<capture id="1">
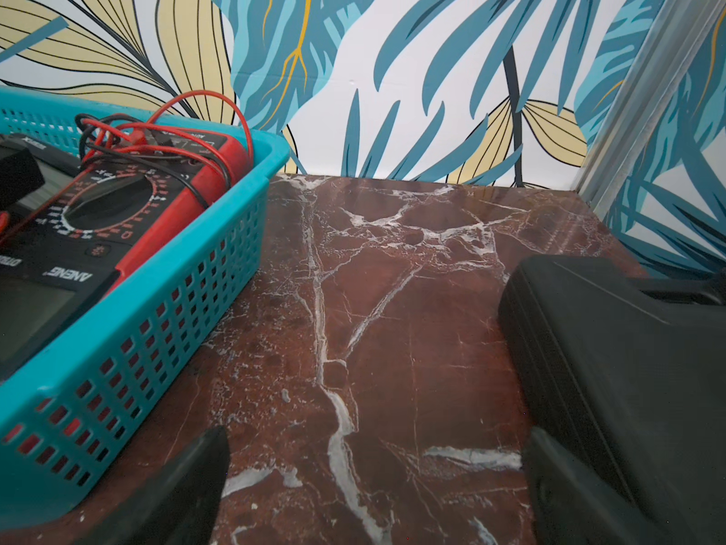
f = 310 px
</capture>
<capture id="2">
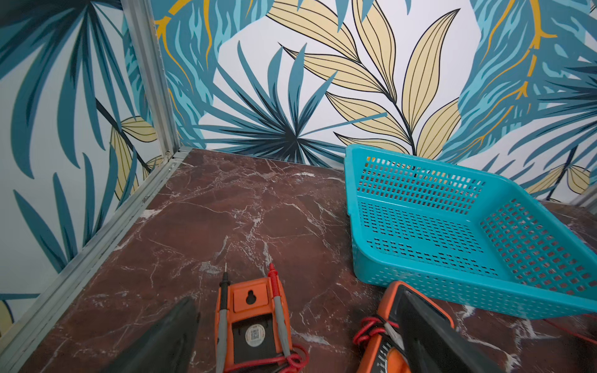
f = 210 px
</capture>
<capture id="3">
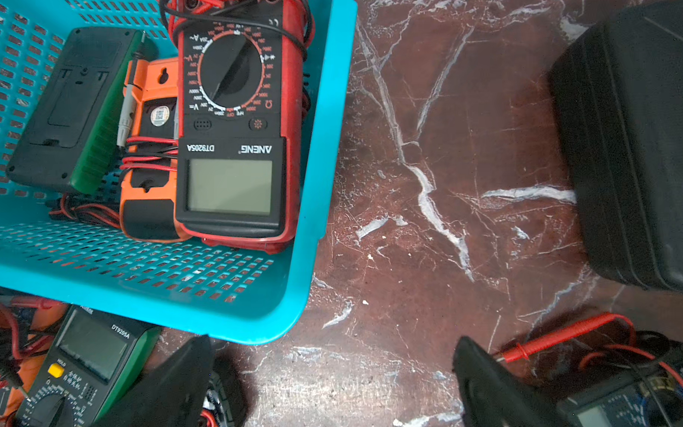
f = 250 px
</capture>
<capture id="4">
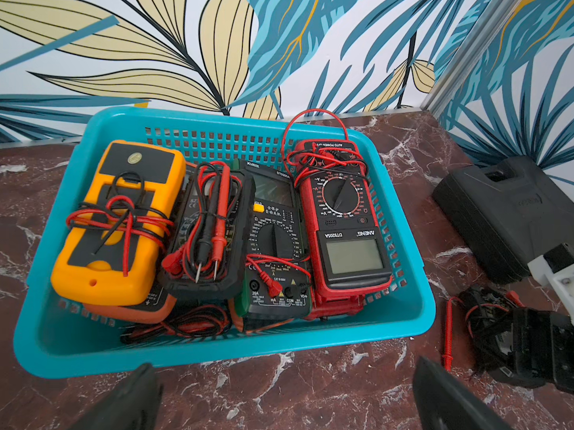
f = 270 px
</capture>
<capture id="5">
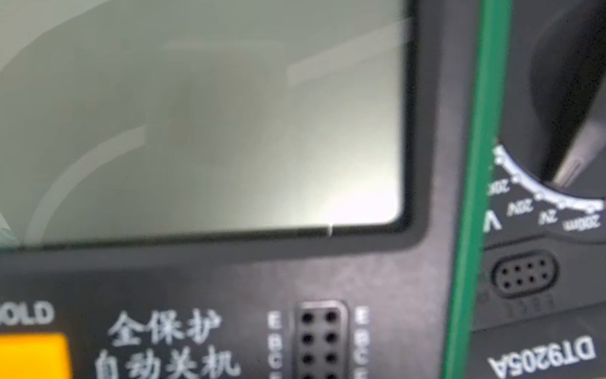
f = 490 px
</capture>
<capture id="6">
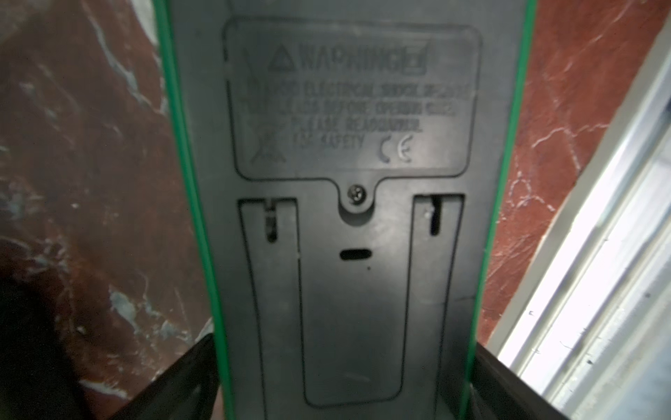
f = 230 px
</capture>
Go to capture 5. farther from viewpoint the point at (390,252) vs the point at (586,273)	The point at (586,273)
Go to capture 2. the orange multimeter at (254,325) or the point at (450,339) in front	The point at (450,339)
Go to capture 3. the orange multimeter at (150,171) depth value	216mm
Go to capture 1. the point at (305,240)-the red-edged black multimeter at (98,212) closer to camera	The red-edged black multimeter at (98,212)
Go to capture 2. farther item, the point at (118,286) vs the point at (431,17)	The point at (431,17)
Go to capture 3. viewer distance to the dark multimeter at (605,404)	190mm
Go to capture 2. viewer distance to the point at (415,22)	398mm
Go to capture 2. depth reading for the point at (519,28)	401mm
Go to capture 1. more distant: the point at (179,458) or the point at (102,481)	The point at (102,481)
